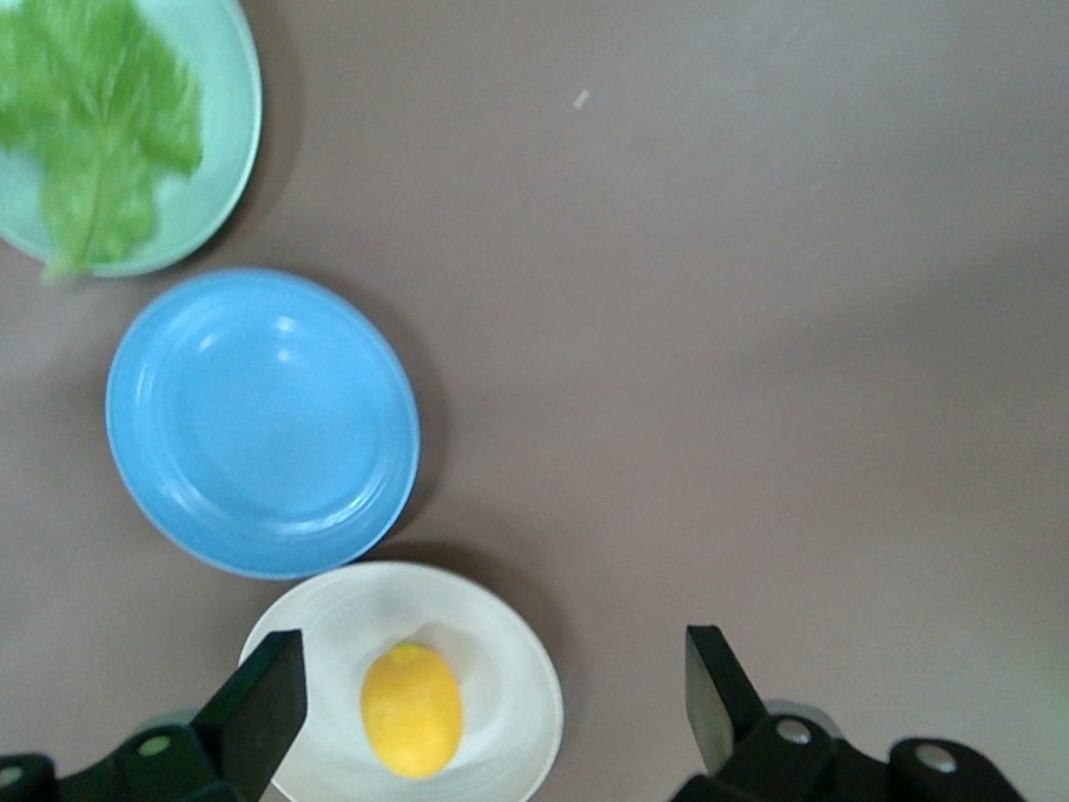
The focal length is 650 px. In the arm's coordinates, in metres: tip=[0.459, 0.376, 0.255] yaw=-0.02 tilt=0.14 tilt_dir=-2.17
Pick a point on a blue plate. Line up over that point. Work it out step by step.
Blue plate: pixel (261, 405)
Where the gripper would land: (548, 404)
Error right in the image ≈ -0.183 m
Error up in the image ≈ 0.002 m
Image right, in the arm's axes = (cos(yaw), sin(yaw)) = (cos(-0.02), sin(-0.02)) = (1.000, -0.020)
Image up, in the arm's axes = (-sin(yaw), cos(yaw)) = (0.020, 1.000)
Move = error right × image right + error up × image up = -0.183 × (1.000, -0.020) + 0.002 × (0.020, 1.000) = (-0.183, 0.006) m
New position = tip + move = (0.459, 0.376) + (-0.183, 0.006) = (0.276, 0.382) m
Distance to move = √((-0.183)² + 0.006²) = 0.183 m
Lined up before the move (within 0.02 m)? 0.183 ≥ 0.02, so no
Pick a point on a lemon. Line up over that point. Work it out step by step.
Lemon: pixel (410, 694)
Where the gripper would land: (548, 404)
Error right in the image ≈ -0.087 m
Error up in the image ≈ -0.175 m
Image right, in the arm's axes = (cos(yaw), sin(yaw)) = (cos(-0.02), sin(-0.02)) = (1.000, -0.020)
Image up, in the arm's axes = (-sin(yaw), cos(yaw)) = (0.020, 1.000)
Move = error right × image right + error up × image up = -0.087 × (1.000, -0.020) + (-0.175) × (0.020, 1.000) = (-0.090, -0.173) m
New position = tip + move = (0.459, 0.376) + (-0.090, -0.173) = (0.369, 0.203) m
Distance to move = √((-0.090)² + (-0.173)²) = 0.195 m
Lined up before the move (within 0.02 m)? 0.195 ≥ 0.02, so no
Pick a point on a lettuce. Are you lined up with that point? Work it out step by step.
Lettuce: pixel (97, 99)
Where the gripper would land: (548, 404)
Error right in the image ≈ -0.246 m
Error up in the image ≈ 0.180 m
Image right, in the arm's axes = (cos(yaw), sin(yaw)) = (cos(-0.02), sin(-0.02)) = (1.000, -0.020)
Image up, in the arm's axes = (-sin(yaw), cos(yaw)) = (0.020, 1.000)
Move = error right × image right + error up × image up = -0.246 × (1.000, -0.020) + 0.180 × (0.020, 1.000) = (-0.242, 0.185) m
New position = tip + move = (0.459, 0.376) + (-0.242, 0.185) = (0.217, 0.561) m
Distance to move = √((-0.242)² + 0.185²) = 0.305 m
Lined up (within 0.02 m)? 0.305 ≥ 0.02, so no
